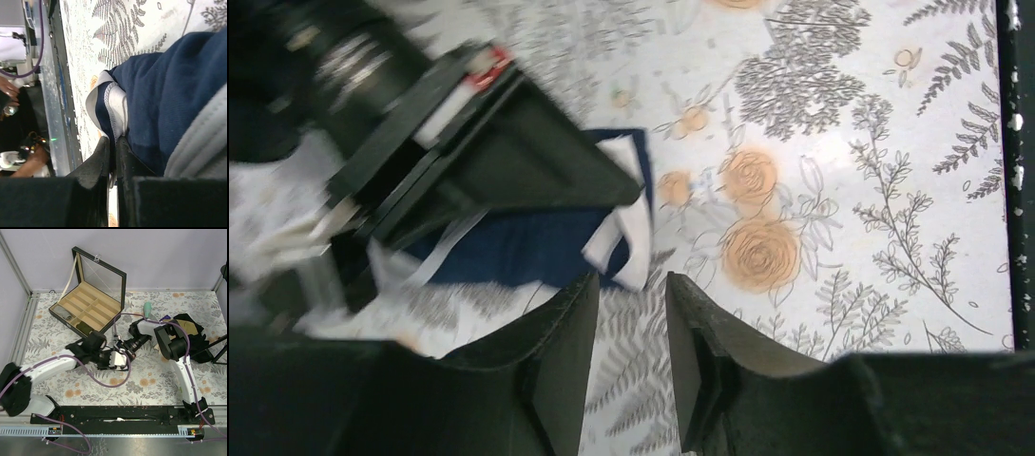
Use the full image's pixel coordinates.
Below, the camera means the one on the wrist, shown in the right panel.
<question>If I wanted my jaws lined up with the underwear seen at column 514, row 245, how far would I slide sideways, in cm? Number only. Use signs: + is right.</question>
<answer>-6.6</answer>
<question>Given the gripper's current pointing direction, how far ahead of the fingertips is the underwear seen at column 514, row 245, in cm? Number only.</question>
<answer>6.2</answer>
